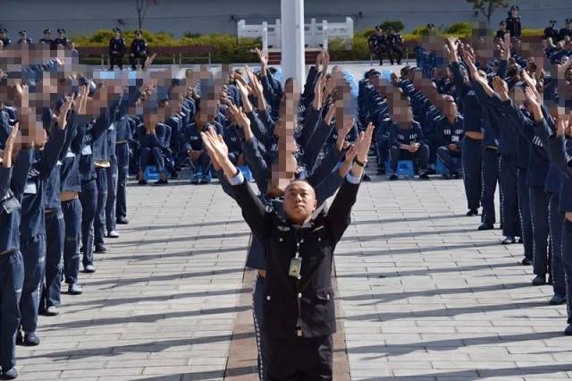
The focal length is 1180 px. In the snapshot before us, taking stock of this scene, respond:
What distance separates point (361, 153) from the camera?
7543 mm

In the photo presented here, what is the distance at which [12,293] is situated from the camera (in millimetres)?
9805

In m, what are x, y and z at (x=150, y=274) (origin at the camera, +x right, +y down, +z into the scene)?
(-1.57, 0.97, 13.67)

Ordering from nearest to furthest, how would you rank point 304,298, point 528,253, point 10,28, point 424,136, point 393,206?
point 304,298 → point 528,253 → point 393,206 → point 424,136 → point 10,28

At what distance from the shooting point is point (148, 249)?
1505cm

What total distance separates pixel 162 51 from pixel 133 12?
1633 cm

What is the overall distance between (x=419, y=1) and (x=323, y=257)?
5782 cm

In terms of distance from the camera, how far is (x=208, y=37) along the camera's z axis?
177 feet

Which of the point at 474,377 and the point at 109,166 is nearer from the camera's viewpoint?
the point at 474,377

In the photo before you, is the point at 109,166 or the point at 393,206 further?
the point at 393,206

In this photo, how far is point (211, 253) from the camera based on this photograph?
1466cm

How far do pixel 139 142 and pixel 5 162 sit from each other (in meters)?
11.3

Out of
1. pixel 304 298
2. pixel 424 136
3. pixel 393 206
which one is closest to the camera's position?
pixel 304 298

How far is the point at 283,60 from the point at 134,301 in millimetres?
7912

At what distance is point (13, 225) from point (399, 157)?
1162 cm

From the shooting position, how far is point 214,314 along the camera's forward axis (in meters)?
11.8

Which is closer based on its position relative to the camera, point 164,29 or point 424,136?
point 424,136

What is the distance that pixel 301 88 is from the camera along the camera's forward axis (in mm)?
19234

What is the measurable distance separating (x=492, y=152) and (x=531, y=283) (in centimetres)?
313

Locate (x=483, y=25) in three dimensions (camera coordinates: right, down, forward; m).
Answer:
(4.57, -3.80, 27.25)

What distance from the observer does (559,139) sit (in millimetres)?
10016

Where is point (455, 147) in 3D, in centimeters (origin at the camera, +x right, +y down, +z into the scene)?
(287, -74, 2003)

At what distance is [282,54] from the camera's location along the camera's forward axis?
19.4 meters
